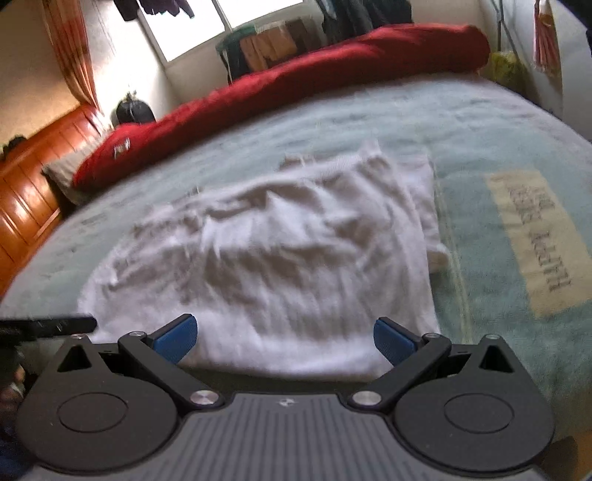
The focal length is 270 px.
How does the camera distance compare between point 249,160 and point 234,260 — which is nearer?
point 234,260

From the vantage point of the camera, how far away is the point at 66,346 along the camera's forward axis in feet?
0.222

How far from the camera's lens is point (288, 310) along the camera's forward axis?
0.630ft

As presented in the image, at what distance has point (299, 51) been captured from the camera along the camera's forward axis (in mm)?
1495

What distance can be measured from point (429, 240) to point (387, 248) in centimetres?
3.3

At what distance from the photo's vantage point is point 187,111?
2.825 ft

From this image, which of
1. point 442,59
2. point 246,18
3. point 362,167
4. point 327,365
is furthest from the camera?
point 246,18

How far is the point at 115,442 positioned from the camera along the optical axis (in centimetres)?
3.7

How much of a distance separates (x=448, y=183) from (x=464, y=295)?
0.132 m

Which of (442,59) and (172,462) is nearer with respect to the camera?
(172,462)

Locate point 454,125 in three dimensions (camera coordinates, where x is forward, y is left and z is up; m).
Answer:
(0.313, -0.244, 0.186)

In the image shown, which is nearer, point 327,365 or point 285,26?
point 327,365

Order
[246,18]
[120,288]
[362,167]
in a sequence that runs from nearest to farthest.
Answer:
[362,167] → [120,288] → [246,18]

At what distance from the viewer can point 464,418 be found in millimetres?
43

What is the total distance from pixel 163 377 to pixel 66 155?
171.1 centimetres

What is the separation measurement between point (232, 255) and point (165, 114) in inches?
100.87

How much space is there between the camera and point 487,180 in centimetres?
21.3

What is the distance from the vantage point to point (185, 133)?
2.686ft

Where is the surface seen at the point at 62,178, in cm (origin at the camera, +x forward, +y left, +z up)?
(106.5, 118.2, 40.4)

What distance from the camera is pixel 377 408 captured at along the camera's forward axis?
0.179 ft

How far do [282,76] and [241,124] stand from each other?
188 millimetres

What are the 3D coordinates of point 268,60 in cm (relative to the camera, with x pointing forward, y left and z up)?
(153.6, 12.0, 131.7)

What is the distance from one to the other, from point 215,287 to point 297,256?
0.077 metres
